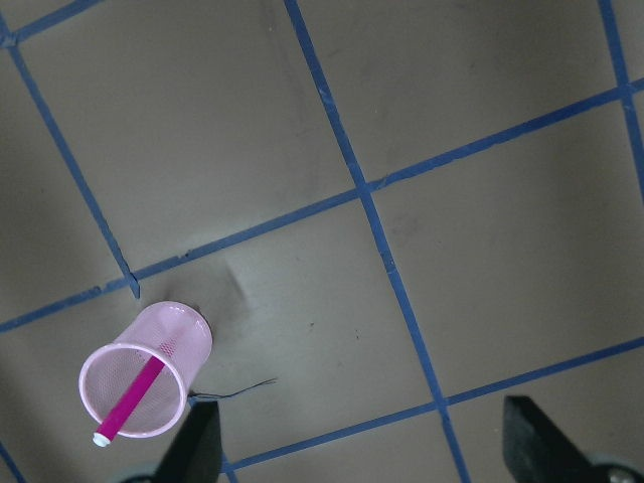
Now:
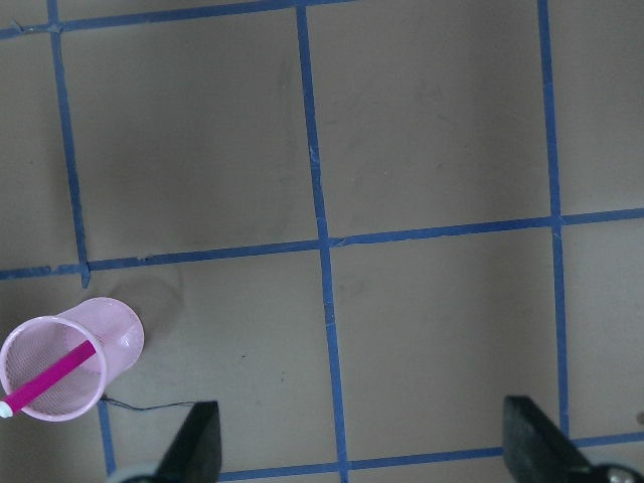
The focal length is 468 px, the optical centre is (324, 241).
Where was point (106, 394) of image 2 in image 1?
[192, 391]
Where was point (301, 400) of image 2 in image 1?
[382, 352]
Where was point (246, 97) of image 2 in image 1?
[232, 52]
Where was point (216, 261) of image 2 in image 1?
[256, 238]
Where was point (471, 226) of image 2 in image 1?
[524, 125]
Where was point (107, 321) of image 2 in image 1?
[168, 329]
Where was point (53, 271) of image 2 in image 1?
[103, 290]
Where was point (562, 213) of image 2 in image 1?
[631, 79]
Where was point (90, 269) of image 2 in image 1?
[136, 279]
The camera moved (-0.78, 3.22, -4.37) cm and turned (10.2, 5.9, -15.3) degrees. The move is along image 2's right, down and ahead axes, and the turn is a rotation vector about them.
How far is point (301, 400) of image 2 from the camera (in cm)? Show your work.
Match in image 1: (382, 352)
Lens distortion: small
Corrected for the turn = (382, 352) rotated by (-10.2, -5.9, 15.3) degrees = (291, 449)
Parallax in y = 449 - 400 = 49 px
Pixels from centre = 449 - 241 = 208 px
Depth = (focal length · move down - pixels from centre · move ahead) / parallax = (468 · 3.22 - 208 · (-4.37)) / 49 = (1506.96 - (-908.96)) / 49 = 2415.92 / 49 = 49.3 cm
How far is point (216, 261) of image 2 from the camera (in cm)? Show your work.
Match in image 1: (256, 238)
Lens distortion: small
Corrected for the turn = (256, 238) rotated by (-10.2, -5.9, 15.3) degrees = (197, 297)
Parallax in y = 297 - 261 = 36 px
Pixels from centre = 297 - 241 = 56 px
Depth = (focal length · move down - pixels from centre · move ahead) / parallax = (468 · 3.22 - 56 · (-4.37)) / 36 = (1506.96 - (-244.72)) / 36 = 1751.68 / 36 = 48.7 cm
